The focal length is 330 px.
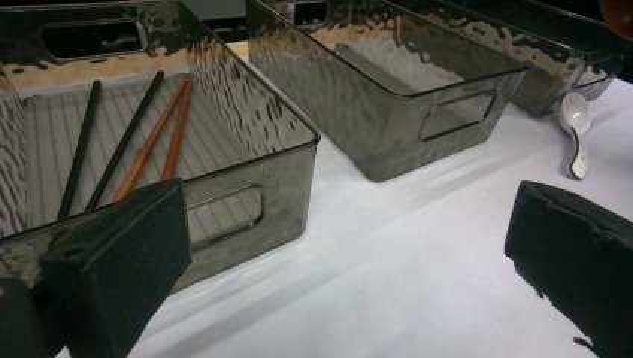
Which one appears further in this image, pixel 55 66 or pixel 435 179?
pixel 55 66

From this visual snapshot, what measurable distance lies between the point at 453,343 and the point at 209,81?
0.28m

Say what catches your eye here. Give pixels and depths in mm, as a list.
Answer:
- white table (387,276): 199 mm

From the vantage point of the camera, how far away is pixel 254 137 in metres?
0.25

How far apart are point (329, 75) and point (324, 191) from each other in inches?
3.77

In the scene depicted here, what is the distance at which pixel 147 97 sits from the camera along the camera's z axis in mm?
308

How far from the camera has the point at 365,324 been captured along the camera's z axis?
0.578ft

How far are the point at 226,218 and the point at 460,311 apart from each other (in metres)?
0.15

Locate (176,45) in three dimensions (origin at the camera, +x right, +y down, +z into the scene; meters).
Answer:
(-0.146, -0.141, 0.338)

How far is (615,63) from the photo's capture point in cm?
37.1

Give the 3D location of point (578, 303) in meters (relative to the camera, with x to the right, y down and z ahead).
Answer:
(0.054, 0.026, 0.066)

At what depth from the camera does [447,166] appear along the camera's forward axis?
0.28 meters

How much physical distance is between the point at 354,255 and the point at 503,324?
3.64 inches

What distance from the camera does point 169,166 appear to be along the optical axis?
23.9 cm

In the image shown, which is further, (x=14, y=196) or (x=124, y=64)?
(x=124, y=64)

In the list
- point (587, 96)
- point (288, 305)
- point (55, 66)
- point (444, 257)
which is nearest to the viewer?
point (288, 305)

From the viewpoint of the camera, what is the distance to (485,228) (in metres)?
0.23

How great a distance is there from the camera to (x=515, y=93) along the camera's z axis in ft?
1.22
